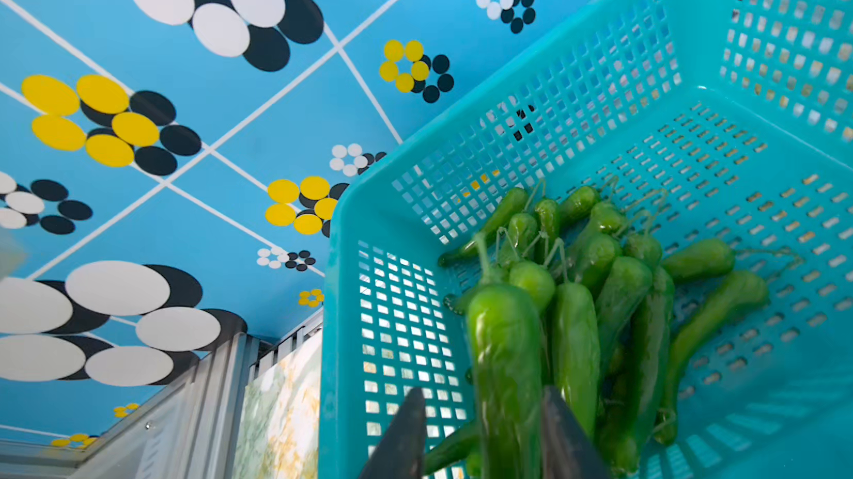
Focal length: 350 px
depth from camera for the tilted teal basket @ (x=763, y=67)
Use centimetres.
Answer:
25.2
left/right distance from the fingertips to the tilted teal basket @ (x=763, y=67)
Use centimetres. Use signs: + is right.
Answer:
+21.1
